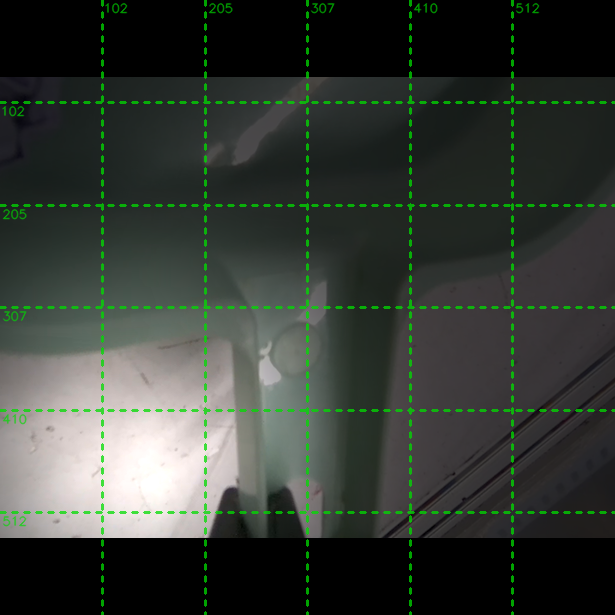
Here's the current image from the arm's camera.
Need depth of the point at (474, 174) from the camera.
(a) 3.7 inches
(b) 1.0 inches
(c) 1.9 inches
a
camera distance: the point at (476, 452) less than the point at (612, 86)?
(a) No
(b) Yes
a
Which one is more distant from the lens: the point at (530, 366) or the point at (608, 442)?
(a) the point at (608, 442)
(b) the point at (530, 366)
a
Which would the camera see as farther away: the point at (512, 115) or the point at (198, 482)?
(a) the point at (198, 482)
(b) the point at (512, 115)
a
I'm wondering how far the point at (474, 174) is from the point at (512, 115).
0.6 inches
